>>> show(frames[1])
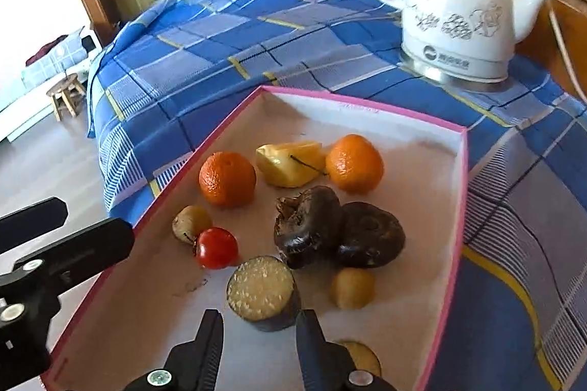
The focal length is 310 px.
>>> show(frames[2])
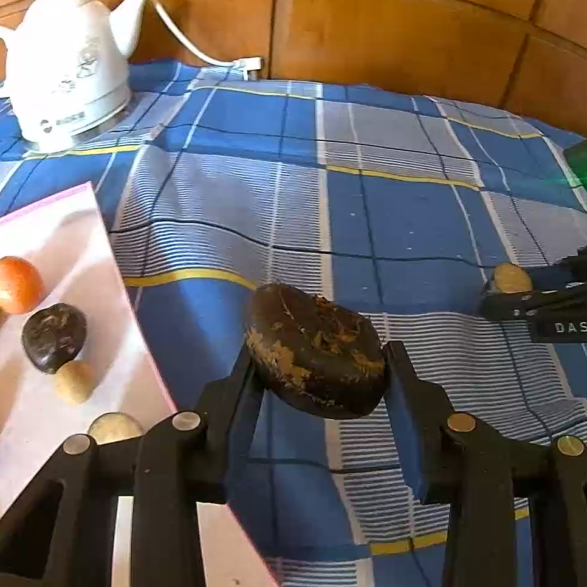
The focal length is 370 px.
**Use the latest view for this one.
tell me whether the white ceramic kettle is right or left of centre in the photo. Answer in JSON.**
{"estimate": "left"}

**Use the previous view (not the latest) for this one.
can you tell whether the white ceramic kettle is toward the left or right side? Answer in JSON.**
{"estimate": "right"}

